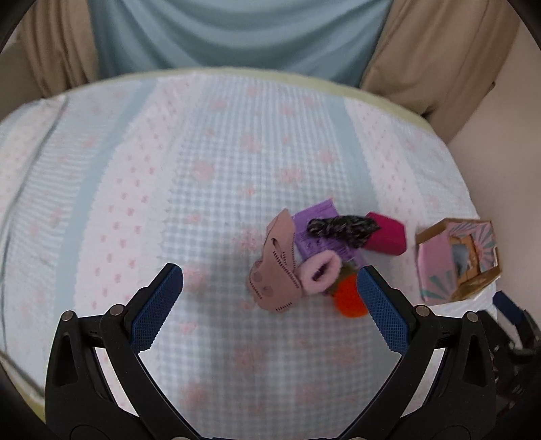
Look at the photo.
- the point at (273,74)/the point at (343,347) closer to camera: the point at (343,347)
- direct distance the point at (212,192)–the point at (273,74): 0.44 m
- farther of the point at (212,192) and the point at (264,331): the point at (212,192)
